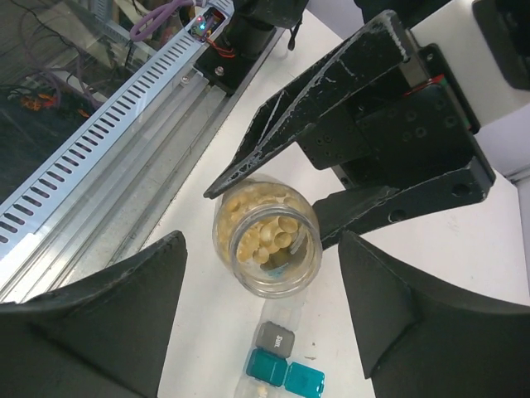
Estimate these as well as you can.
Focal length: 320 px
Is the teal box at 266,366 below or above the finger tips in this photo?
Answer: In the photo, the teal box at 266,366 is below the finger tips.
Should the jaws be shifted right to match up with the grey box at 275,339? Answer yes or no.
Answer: yes
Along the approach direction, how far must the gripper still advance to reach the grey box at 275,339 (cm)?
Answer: The grey box at 275,339: 2.3 cm.
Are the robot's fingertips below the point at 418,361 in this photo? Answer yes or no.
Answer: No.
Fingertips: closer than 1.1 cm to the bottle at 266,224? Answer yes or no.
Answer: no
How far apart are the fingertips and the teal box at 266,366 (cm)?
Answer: 23.5 cm.
